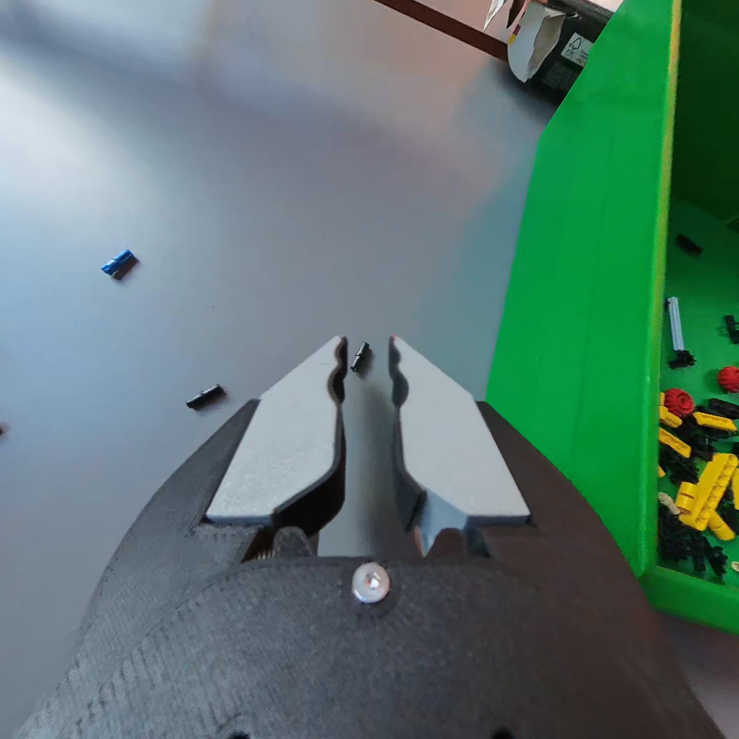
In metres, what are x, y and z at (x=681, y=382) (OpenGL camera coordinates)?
(0.203, -0.009, -0.202)

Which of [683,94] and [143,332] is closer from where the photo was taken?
[143,332]

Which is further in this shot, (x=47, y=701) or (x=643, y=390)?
(x=47, y=701)

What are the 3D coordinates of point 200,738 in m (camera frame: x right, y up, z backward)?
(-0.020, -0.043, -0.036)

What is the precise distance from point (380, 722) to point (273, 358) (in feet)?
0.467

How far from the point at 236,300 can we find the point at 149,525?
12.7 centimetres

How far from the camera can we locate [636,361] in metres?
0.083

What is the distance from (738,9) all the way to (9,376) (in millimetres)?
393

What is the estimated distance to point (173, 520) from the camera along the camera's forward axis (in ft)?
0.204

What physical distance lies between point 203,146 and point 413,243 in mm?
136

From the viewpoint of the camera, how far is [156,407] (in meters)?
0.146

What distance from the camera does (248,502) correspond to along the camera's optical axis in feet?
0.216

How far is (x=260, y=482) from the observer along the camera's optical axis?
0.229 feet

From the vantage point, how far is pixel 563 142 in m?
0.179

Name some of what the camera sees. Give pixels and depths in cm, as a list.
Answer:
- small black pin (359,356): 16.5 cm
- green bin (592,280): 11.3 cm
- blue pin (116,262): 15.4 cm

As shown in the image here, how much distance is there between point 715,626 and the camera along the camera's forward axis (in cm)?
9.0

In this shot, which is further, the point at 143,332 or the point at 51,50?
the point at 51,50

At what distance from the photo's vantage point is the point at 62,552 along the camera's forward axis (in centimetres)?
12.7
